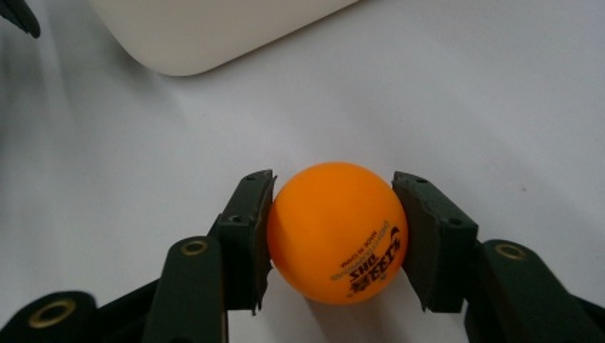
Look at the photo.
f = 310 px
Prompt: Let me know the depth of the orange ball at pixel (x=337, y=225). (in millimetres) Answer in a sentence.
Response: The orange ball at pixel (x=337, y=225) appears at a camera distance of 63 millimetres.

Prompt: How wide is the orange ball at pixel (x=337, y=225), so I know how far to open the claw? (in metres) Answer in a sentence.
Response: The width of the orange ball at pixel (x=337, y=225) is 0.033 metres.

